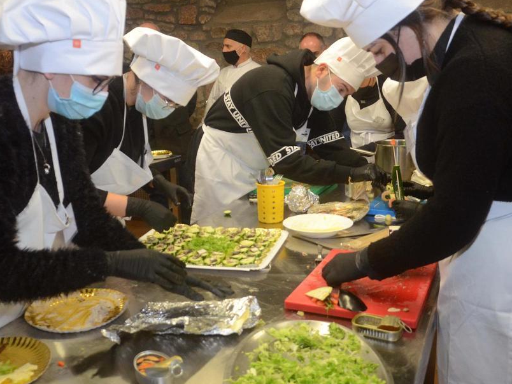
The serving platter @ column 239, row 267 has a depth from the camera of 1.68 m.
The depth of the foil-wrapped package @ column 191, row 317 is 1.38 m.
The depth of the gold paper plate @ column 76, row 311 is 1.44 m.
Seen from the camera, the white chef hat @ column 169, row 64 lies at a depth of 2.07 m.
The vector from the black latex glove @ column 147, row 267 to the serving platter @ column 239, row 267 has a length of 0.35 m.
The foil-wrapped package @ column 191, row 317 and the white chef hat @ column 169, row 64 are 0.95 m apart.
